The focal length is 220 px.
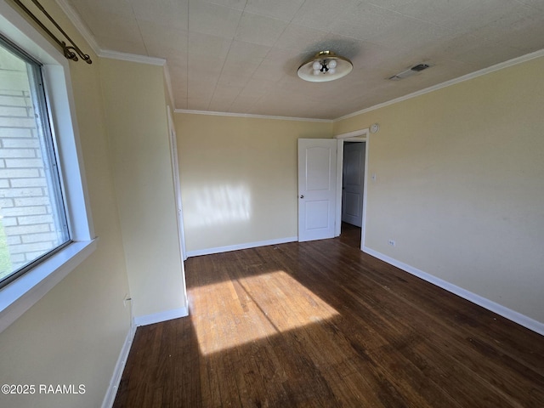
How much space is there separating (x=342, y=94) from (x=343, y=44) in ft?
3.82

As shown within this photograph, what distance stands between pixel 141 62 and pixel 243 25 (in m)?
0.94

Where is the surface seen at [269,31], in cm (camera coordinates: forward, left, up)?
(148, 2, 116)

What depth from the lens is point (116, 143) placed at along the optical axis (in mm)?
1770

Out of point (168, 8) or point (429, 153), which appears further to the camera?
point (429, 153)

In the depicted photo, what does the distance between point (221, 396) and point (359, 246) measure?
325 centimetres

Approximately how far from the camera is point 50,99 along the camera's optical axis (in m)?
1.15

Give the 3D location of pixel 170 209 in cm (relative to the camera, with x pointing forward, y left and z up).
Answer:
(198, 91, -5)

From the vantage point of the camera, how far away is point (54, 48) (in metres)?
1.10

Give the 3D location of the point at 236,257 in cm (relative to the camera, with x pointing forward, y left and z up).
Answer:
(360, 58, -87)

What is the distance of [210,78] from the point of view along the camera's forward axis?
7.27ft

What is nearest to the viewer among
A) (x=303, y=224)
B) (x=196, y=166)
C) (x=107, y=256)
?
(x=107, y=256)

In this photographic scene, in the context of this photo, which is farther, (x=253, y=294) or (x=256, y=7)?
(x=253, y=294)

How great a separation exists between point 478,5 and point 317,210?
10.7 ft

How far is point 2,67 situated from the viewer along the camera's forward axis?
874mm

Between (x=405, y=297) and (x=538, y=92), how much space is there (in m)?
2.14

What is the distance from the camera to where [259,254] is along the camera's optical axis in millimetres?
3686

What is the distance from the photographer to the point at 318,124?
165 inches

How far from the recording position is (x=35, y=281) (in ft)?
2.65

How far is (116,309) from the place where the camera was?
163 centimetres

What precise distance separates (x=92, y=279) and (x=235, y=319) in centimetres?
126

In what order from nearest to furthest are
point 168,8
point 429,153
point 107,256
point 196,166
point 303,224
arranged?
point 168,8 → point 107,256 → point 429,153 → point 196,166 → point 303,224

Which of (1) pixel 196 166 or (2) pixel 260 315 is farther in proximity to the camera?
(1) pixel 196 166
